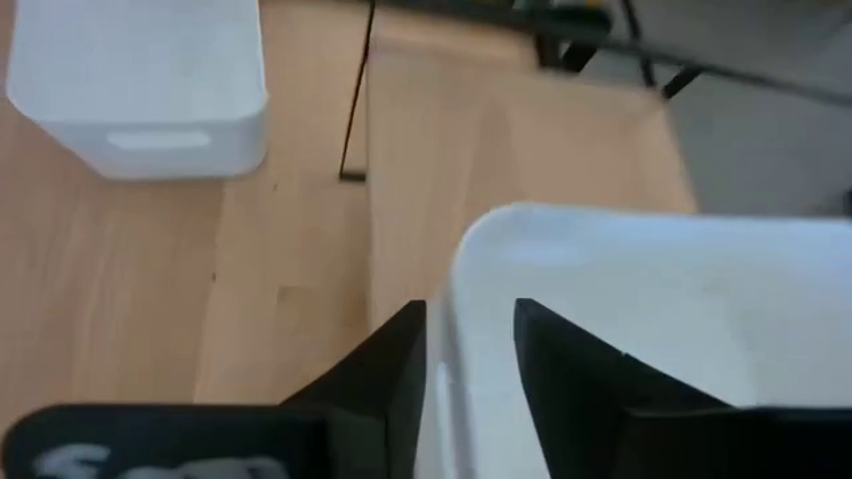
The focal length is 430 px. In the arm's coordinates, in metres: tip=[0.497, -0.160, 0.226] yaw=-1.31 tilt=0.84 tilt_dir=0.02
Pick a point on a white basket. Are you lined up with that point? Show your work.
White basket: pixel (152, 67)
Going straight down, the gripper lands at: (358, 403)
Gap right in the picture ≈ -0.187 m
Gap up in the picture ≈ 0.245 m
Picture right, in the arm's axes = (cos(yaw), sin(yaw)) = (cos(-1.31), sin(-1.31)) = (0.258, -0.966)
Picture up, in the arm's axes = (-sin(yaw), cos(yaw)) = (0.966, 0.258)
Move = gap right · picture right + gap up · picture up = -0.187 · (0.258, -0.966) + 0.245 · (0.966, 0.258) = (0.188, 0.244) m
New position = tip + move = (0.497, -0.160) + (0.188, 0.244) = (0.685, 0.084) m
Distance to move = √(0.188² + 0.244²) = 0.308 m
Lined up (within 0.02 m)? 0.308 ≥ 0.02, so no
